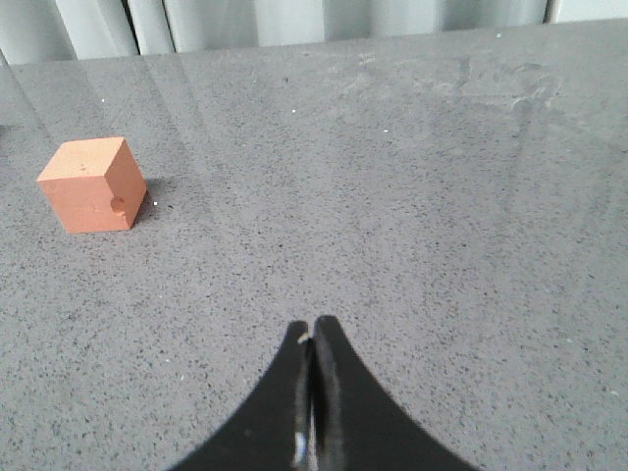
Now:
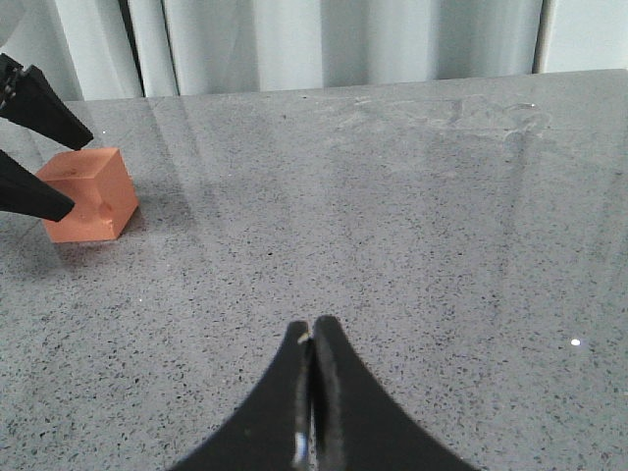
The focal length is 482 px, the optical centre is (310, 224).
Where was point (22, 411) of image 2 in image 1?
[62, 412]
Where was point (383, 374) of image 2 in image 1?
[391, 374]
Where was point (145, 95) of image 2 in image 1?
[140, 53]
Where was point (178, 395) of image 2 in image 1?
[203, 396]
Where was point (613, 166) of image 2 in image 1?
[620, 142]
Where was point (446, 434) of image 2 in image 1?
[449, 433]
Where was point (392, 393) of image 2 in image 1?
[400, 393]
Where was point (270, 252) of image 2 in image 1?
[280, 244]
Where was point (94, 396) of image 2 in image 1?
[127, 397]
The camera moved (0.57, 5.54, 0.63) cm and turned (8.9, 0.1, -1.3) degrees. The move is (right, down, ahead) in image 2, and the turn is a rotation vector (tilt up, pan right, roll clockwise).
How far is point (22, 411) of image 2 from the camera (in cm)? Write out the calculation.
Same point in image 1: (62, 412)
Lens distortion: small
Without the rotation = (62, 412) rotated by (-8.9, -0.1, 1.3) degrees = (36, 498)
Disparity in y = 498 - 411 = 87 px
Pixels from centre = 498 - 224 = 274 px
Depth = (focal length × move down - pixels from centre × move ahead) / disparity = (482 × 5.54 - 274 × 0.63) / 87 = (2670.28 - 172.62) / 87 = 2497.66 / 87 = 28.7 cm
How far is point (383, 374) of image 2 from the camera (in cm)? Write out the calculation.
Same point in image 1: (391, 374)
Lens distortion: small
Without the rotation = (391, 374) rotated by (-8.9, -0.1, 1.3) degrees = (391, 463)
Disparity in y = 463 - 374 = 89 px
Pixels from centre = 463 - 224 = 239 px
Depth = (focal length × move down - pixels from centre × move ahead) / disparity = (482 × 5.54 - 239 × 0.63) / 89 = (2670.28 - 150.57) / 89 = 2519.71 / 89 = 28.3 cm
